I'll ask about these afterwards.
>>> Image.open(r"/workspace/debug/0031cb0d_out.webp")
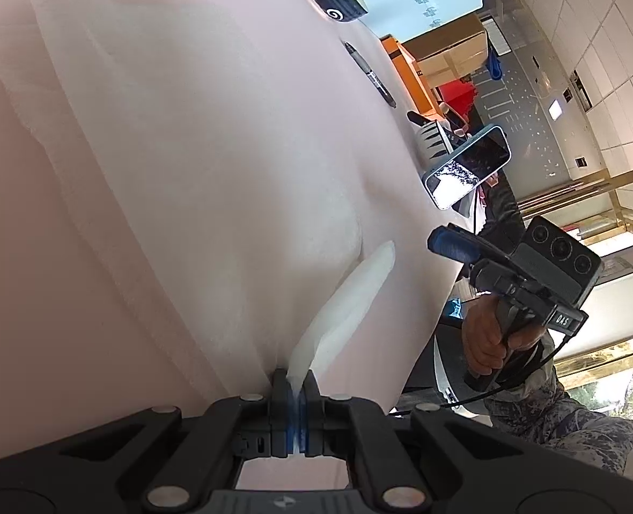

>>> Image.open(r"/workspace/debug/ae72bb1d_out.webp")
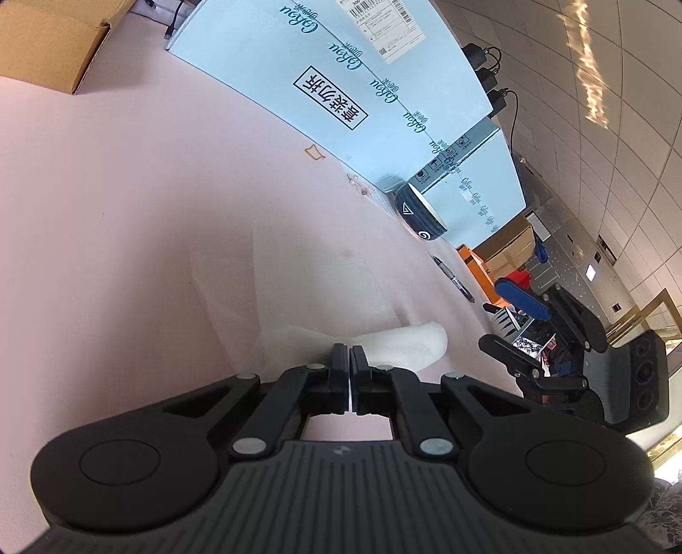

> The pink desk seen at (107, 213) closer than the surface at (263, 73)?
Yes
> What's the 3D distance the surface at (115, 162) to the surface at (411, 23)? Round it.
Best guess: 16 inches.
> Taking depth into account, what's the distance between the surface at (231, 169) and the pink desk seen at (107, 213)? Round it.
The distance is about 5 inches.
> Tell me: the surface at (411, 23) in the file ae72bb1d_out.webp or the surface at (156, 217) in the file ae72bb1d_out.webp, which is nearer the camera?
The surface at (156, 217) in the file ae72bb1d_out.webp, by the look of it.
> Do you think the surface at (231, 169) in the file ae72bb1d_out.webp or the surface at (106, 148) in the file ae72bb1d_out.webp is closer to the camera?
The surface at (106, 148) in the file ae72bb1d_out.webp.
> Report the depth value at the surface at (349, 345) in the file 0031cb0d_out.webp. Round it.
Depth: 9 inches.
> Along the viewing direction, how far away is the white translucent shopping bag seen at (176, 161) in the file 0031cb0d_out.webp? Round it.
Its depth is about 6 inches.
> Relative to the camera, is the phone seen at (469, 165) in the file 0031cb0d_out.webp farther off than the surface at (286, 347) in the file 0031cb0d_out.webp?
Yes
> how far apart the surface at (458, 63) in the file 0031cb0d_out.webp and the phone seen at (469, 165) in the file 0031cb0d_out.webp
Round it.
The distance is about 36 inches.
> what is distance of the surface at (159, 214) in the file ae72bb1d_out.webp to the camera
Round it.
Depth: 5 inches.
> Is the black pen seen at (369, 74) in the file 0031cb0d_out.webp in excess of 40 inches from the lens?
No
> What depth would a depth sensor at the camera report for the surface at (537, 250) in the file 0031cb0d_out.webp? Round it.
Approximately 13 inches.
